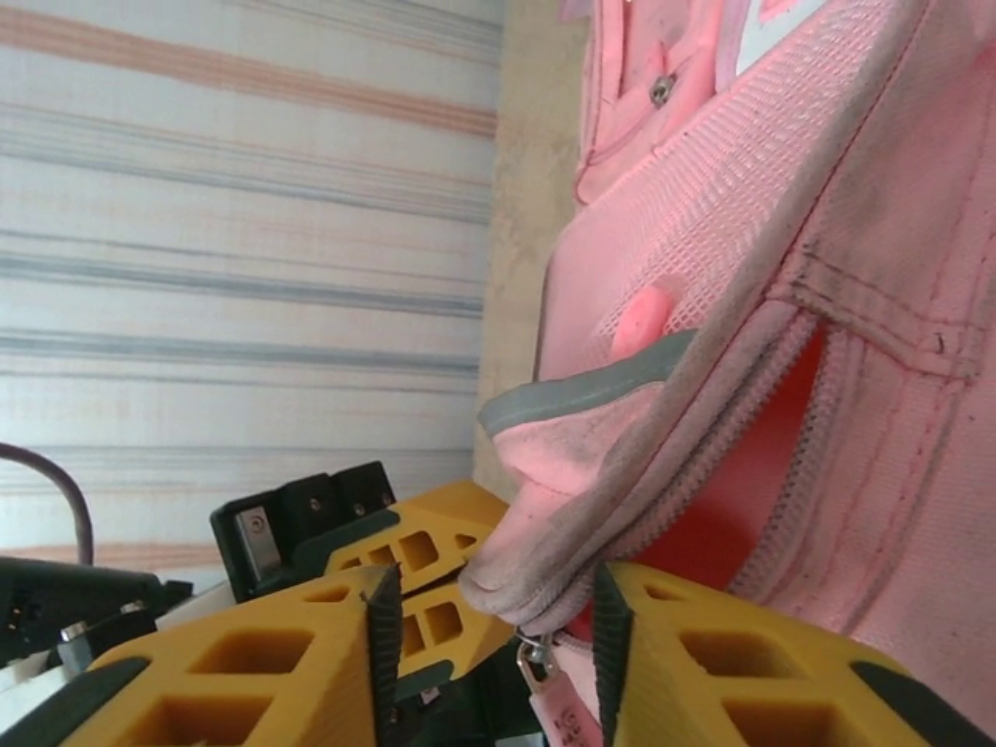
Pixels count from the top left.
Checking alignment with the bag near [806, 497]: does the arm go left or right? right
